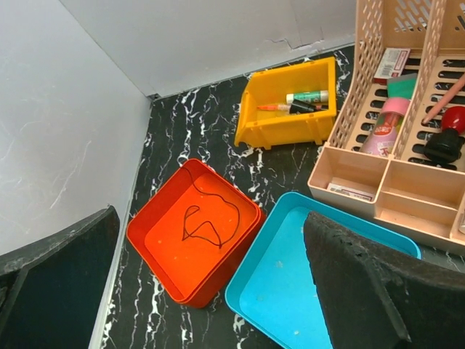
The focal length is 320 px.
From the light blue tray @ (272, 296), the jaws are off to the left as seen in the photo.
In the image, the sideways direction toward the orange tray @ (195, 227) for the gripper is left.
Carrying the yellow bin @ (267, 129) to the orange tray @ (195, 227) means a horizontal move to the left in the frame.
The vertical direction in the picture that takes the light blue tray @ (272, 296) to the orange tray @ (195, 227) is up.
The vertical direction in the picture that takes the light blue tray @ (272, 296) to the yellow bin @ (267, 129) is up.
